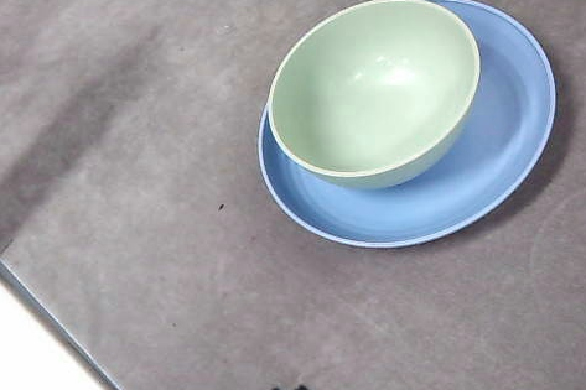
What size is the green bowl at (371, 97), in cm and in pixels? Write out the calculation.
Real size ~ 13.5 cm
Opposite edges: (329, 179), (419, 0)
Apparent size = sqrt((419 - 329)**2 + (179 - 0)**2) = 200 px
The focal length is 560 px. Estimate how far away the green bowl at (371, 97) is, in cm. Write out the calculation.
Depth = focal length * real size / apparent size = 560 * 13.5 / 200 = 37.8 cm
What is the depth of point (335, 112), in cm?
41.7
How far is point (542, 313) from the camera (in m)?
0.326
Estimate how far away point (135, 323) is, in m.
0.424
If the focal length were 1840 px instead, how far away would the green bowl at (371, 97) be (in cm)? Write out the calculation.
Depth = focal length * real size / apparent size = 1840 * 13.5 / 200 = 124.2 cm
